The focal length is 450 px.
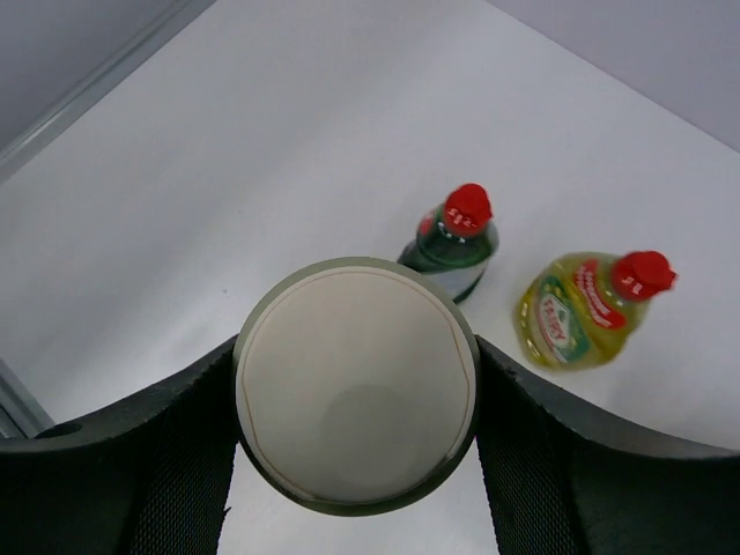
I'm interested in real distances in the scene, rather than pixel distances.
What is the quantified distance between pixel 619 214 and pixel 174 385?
50.2 centimetres

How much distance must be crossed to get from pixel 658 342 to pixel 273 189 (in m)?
0.431

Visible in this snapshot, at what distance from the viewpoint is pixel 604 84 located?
1.734ft

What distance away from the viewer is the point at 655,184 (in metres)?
0.490

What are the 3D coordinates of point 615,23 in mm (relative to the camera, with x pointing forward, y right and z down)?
(481, 264, -277)

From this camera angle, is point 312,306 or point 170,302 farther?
point 170,302

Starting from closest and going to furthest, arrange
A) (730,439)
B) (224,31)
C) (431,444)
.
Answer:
(431,444)
(730,439)
(224,31)

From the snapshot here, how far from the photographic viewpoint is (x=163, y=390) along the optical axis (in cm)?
9.6

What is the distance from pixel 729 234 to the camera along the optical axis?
46.9 cm

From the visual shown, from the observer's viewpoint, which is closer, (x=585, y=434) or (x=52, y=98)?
(x=585, y=434)

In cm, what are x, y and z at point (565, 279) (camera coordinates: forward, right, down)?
(33.3, 14.5, -0.2)

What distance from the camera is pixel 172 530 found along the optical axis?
87 millimetres

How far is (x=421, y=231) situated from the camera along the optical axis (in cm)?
32.2

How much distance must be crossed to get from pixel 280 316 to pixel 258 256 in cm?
39.4

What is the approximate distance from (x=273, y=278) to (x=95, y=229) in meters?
0.217

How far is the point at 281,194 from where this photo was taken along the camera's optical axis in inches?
19.95

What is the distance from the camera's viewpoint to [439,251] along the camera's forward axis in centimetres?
31.0
